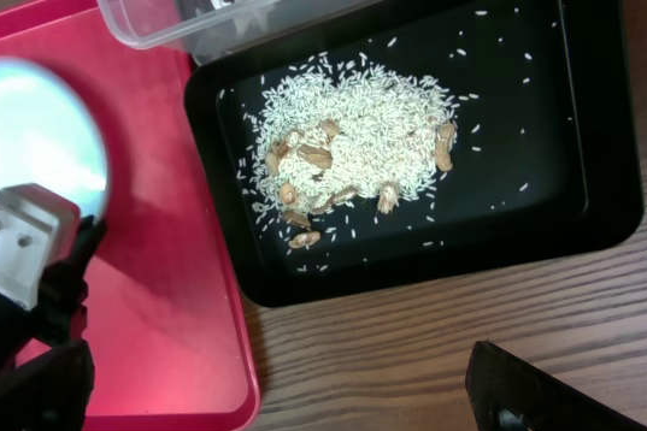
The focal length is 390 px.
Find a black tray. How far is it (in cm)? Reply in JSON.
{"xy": [574, 216], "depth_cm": 28.0}
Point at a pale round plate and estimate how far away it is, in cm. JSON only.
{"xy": [13, 136], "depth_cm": 35.7}
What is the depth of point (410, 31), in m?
0.28
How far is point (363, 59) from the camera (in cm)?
28.5
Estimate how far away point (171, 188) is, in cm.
33.9
